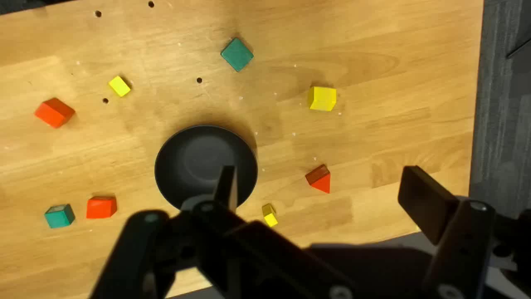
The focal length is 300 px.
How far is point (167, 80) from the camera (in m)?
0.512
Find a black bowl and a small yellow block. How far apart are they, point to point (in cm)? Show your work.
Black bowl: at (205, 148), depth ≈ 56.1 cm
Small yellow block: at (321, 94), depth ≈ 52.1 cm
Difference across the image ≈ 22.6 cm
Depth difference = 56.1 - 52.1 = 4.0 cm
Total distance = √(difference across the image² + depth difference²) = √(22.6² + 4.0²) = 23.0 cm
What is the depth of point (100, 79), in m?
0.497
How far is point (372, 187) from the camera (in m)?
0.648
